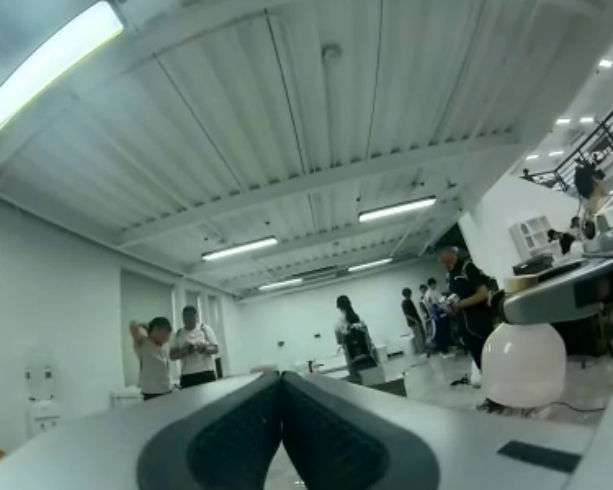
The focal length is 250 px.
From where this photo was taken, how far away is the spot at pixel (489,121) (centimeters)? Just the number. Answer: 258.4
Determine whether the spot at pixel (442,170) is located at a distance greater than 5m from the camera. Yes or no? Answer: No
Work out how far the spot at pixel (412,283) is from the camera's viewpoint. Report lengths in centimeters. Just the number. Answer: 592.9
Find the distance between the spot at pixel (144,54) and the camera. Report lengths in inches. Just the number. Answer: 39.9
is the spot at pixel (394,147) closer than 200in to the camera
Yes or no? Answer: Yes
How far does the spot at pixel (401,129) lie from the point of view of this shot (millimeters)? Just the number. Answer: 2491
